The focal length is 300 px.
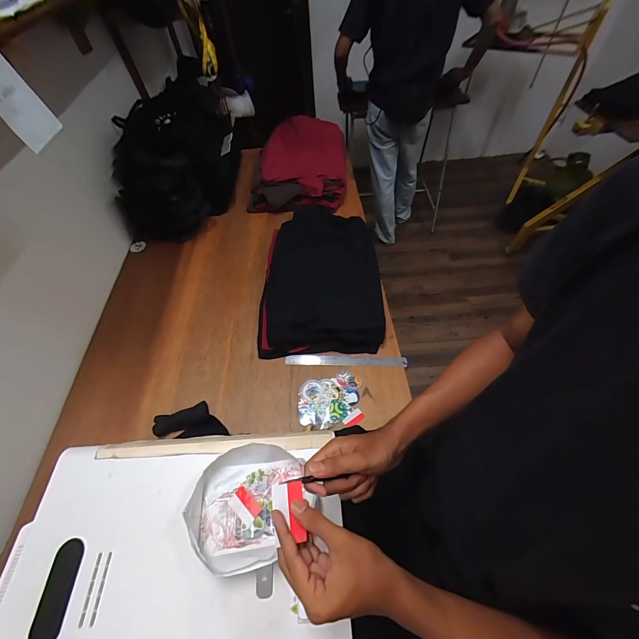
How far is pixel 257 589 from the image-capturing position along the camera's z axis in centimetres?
43.4

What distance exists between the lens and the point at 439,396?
43.3cm

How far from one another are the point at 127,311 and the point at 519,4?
2.818 meters

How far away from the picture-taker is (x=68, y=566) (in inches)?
17.82

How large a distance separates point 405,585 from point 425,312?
168.7 centimetres

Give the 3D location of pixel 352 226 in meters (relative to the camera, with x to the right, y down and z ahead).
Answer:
(0.122, -0.343, 1.107)

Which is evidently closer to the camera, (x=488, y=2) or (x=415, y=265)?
(x=488, y=2)

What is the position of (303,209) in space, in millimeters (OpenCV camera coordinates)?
(-62, -422, 1147)

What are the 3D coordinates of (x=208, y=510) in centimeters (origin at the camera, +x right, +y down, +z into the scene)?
(-17.8, 30.8, 48.3)

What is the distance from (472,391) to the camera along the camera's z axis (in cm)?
42.9

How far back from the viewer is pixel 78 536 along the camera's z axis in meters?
0.473

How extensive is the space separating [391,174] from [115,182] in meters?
1.417

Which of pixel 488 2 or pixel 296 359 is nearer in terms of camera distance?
pixel 296 359

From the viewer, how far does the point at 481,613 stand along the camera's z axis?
0.296 metres

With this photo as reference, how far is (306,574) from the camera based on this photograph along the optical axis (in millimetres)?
300

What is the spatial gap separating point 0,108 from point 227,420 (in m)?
0.653

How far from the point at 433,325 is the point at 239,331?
51.00 inches

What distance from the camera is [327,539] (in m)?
0.318

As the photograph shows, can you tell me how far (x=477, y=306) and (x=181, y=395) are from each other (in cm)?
175.6

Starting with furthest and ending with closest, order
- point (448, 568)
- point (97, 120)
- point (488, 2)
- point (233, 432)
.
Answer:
point (488, 2) > point (97, 120) > point (233, 432) > point (448, 568)

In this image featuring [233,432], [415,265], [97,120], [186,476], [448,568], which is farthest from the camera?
[415,265]

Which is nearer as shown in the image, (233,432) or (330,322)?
(233,432)

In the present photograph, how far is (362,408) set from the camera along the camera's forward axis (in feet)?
2.442
